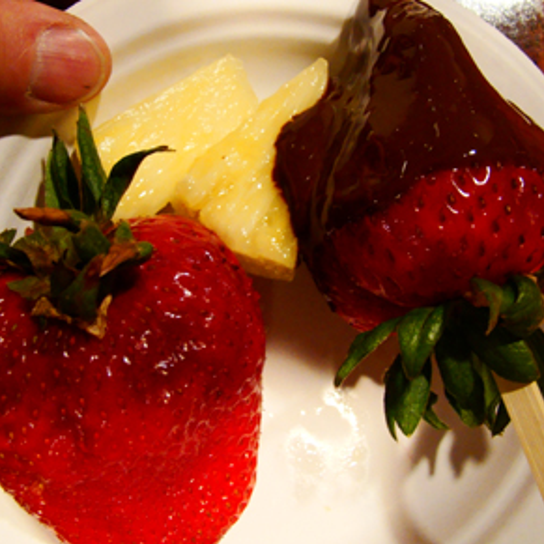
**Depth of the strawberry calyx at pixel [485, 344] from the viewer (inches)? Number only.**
5.1

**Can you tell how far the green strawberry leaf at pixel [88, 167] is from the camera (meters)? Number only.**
0.133

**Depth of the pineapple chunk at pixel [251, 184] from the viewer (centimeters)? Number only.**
15.7

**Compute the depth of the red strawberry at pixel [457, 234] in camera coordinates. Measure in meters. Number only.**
0.127

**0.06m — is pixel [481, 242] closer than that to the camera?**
no

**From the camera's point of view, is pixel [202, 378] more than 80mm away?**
yes

